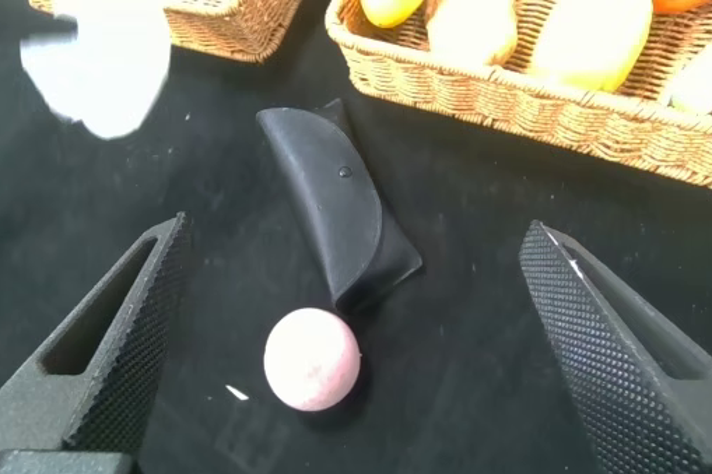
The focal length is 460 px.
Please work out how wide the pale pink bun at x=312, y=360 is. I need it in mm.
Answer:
67 millimeters
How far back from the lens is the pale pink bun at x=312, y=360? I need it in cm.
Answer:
30 centimeters
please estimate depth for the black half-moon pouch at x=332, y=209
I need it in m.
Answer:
0.33 meters
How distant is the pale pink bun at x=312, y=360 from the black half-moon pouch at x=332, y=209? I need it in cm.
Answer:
11 centimeters
